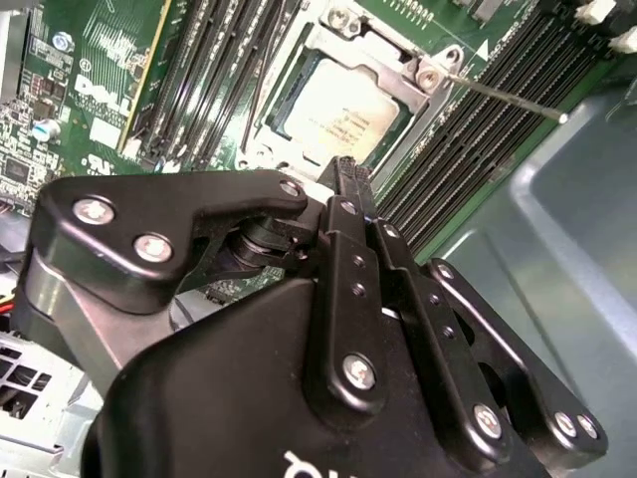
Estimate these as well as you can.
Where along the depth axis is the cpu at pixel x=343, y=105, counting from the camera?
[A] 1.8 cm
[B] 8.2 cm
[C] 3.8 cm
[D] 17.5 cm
D
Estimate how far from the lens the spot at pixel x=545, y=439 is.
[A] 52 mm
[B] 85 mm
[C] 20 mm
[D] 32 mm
B
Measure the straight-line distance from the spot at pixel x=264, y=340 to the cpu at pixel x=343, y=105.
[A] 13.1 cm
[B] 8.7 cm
A
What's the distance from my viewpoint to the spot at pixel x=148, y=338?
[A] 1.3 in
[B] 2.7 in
B
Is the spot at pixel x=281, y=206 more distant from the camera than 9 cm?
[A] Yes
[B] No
A
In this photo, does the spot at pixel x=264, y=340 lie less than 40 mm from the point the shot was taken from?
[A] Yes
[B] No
B
